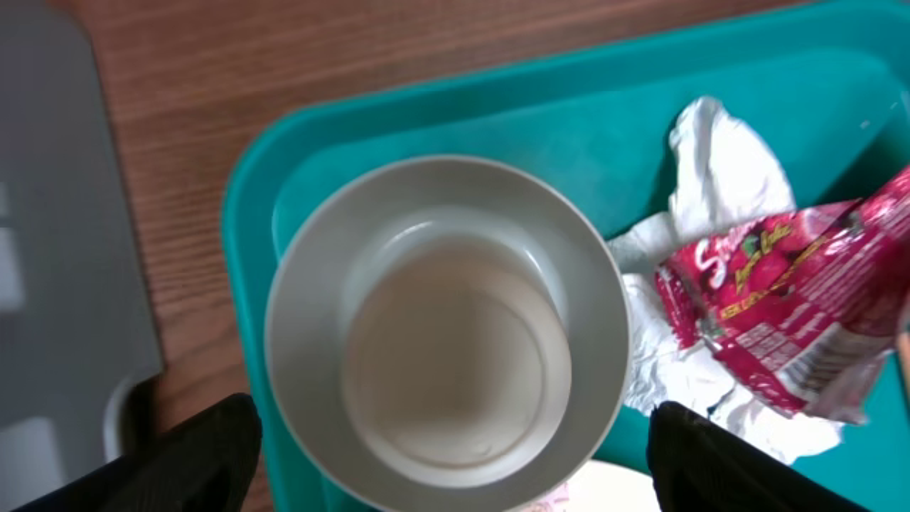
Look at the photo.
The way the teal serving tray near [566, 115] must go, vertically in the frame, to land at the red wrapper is down.
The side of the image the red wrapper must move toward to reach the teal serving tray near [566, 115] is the left.
